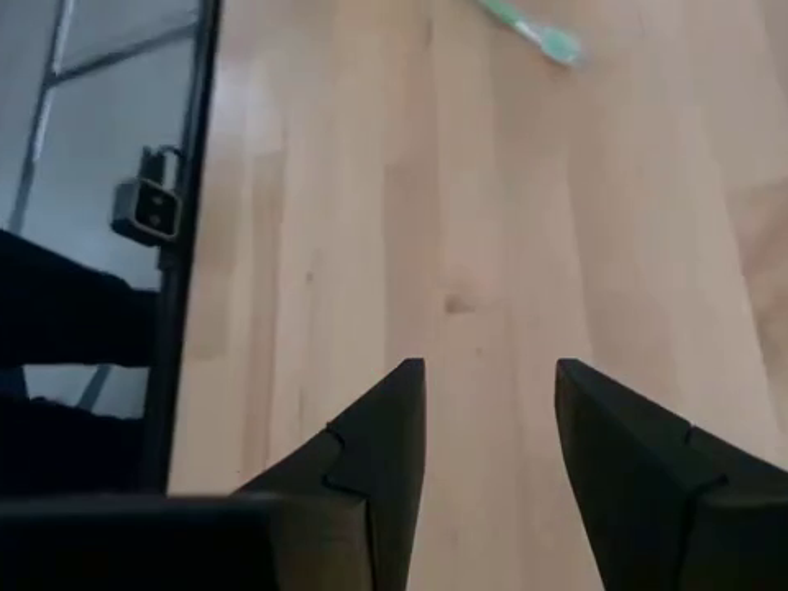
Starting from the current fingertip position, how should the arm move in the gripper frame to reach the green toothbrush? Answer in inches. No need to be exact. Number only. Count right and down and forward as positive. [+3, -4, +13]
